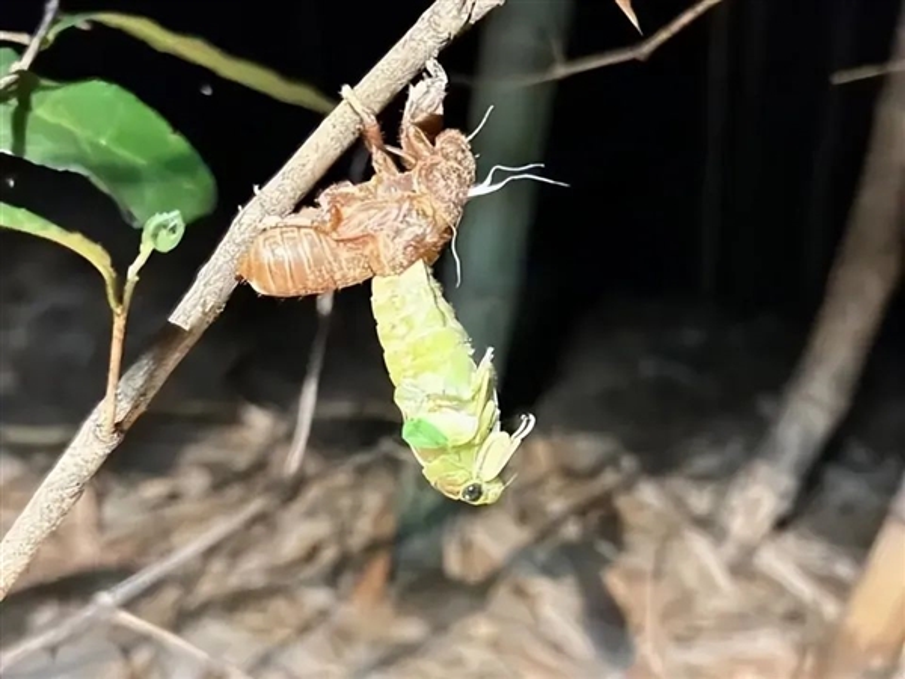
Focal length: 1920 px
In this picture, how far from the camera is the green leaf at (208, 58)?
Answer:
25.5 cm
In this picture, how far from the camera is the cicada shell at (370, 215)?
Answer:
22.5 cm
In this picture, how far from the camera is the cicada at (444, 388)?
Answer:
22.4 cm
